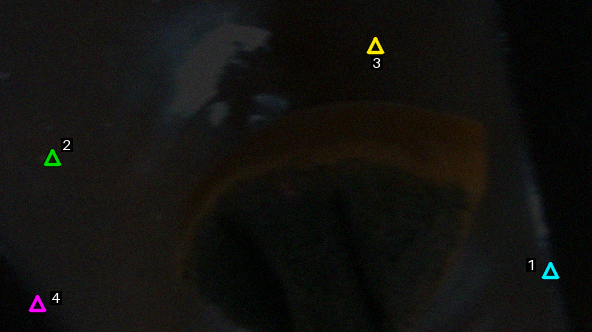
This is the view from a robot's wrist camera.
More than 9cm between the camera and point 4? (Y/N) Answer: Y
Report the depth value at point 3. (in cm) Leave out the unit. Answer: 13.0
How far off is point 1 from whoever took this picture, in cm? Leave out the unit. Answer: 15.8
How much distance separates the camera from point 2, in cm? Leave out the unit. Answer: 14.5
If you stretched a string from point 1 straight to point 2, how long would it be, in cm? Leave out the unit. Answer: 17.7
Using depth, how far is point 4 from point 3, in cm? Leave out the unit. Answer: 14.5
